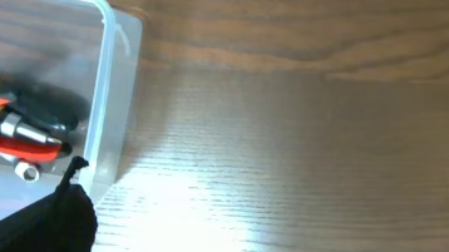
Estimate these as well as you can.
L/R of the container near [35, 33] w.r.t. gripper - left
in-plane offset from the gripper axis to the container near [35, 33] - left 0.23 m / down 0.05 m
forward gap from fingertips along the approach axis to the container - 0.27 m
